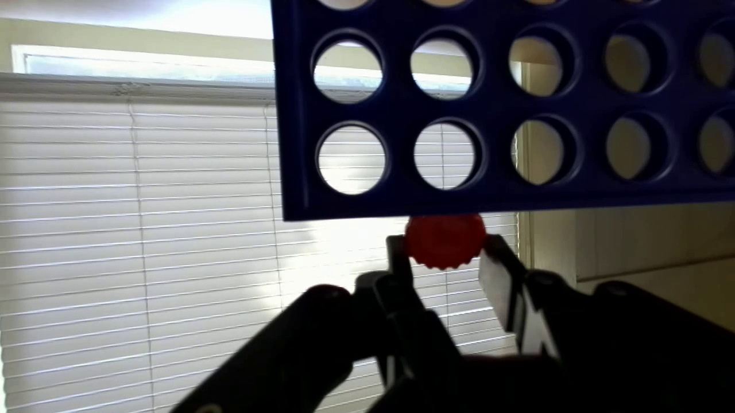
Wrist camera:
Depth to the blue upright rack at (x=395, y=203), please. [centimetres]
Measured from the camera, the blue upright rack at (x=395, y=203) is 14.7 centimetres away.
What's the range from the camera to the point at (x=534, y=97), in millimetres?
The estimated depth of the point at (x=534, y=97) from the camera is 148 millimetres.
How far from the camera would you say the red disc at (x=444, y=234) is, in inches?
The red disc at (x=444, y=234) lies at roughly 6.0 inches from the camera.
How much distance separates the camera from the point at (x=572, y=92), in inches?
The estimated depth of the point at (x=572, y=92) from the camera is 5.8 inches.
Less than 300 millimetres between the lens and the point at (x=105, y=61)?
No.
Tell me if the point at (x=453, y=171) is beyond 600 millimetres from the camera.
Yes.
